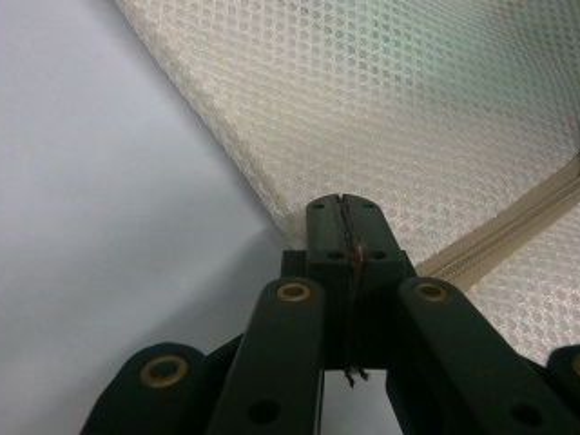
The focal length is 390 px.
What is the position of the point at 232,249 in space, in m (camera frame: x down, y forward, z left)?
(0.009, 0.111, 0.016)

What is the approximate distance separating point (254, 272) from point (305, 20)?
0.094 metres

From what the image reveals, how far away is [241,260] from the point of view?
110 mm

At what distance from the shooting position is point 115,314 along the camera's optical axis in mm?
100

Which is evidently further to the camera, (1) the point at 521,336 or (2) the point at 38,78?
(2) the point at 38,78

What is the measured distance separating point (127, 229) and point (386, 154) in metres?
0.083

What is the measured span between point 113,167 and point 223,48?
5.4 cm

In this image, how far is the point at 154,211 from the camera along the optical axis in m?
0.112

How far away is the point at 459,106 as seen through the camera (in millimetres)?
142

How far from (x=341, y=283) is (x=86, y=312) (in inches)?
2.60

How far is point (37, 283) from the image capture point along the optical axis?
0.100 m

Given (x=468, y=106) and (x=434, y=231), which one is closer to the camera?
(x=434, y=231)

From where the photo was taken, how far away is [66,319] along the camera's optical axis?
0.321 ft

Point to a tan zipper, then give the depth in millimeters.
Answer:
(497, 232), 113 millimeters

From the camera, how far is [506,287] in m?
0.103

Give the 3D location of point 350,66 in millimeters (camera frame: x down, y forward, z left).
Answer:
(-54, 141, -22)

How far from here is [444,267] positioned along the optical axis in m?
0.102

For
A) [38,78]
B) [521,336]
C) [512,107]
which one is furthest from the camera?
[512,107]
